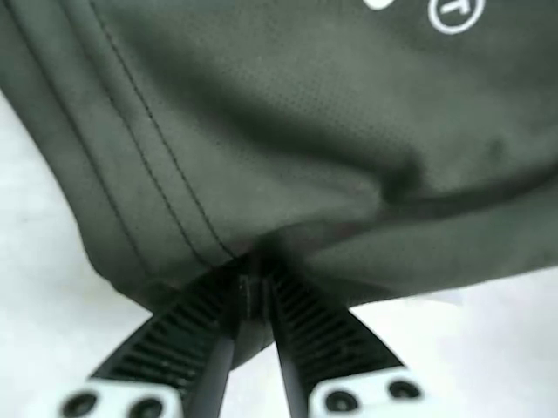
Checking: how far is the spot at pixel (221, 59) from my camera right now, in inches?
Roughly 3.7 inches.
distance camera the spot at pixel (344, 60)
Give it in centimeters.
Its depth is about 9.6 centimeters.
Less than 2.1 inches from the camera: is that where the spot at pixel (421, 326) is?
No.
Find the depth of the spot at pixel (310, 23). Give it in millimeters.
Maybe 93 millimeters.
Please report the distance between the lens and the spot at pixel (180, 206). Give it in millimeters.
Its depth is about 108 millimeters.
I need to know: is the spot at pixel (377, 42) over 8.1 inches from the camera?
No.
